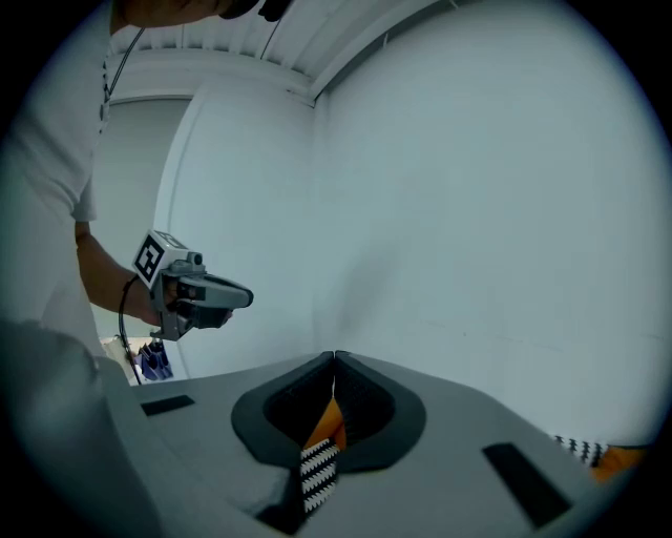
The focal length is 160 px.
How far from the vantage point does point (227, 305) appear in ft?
0.659

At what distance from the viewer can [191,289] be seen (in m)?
0.171

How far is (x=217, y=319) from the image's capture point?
223mm
